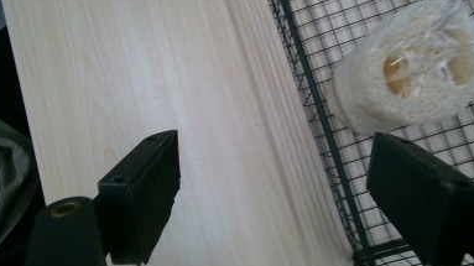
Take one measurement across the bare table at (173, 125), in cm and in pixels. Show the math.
Real size: about 23.8 cm
Opposite edges: (37, 156), (298, 98)
Size in the image = sqrt((298 - 37)^2 + (156 - 98)^2) = 267 px
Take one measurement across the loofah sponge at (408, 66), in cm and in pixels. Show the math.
Real size: about 5.9 cm
Opposite edges: (382, 21), (439, 121)
Size in the image = sqrt((439 - 382)^2 + (121 - 21)^2) = 115 px
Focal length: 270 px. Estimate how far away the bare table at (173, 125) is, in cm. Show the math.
Distance from the camera = focal length * real size / size in the image = 270 * 23.8 / 267 = 24.1 cm
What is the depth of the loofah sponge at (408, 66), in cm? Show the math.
Distance from the camera = focal length * real size / size in the image = 270 * 5.9 / 115 = 13.9 cm
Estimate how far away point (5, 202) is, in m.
0.32
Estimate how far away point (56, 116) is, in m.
0.24
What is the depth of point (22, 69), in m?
0.25
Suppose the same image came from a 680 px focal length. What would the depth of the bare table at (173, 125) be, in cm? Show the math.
Distance from the camera = focal length * real size / size in the image = 680 * 23.8 / 267 = 60.6 cm
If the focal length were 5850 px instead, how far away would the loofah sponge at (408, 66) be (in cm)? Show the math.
Distance from the camera = focal length * real size / size in the image = 5850 * 5.9 / 115 = 300.1 cm
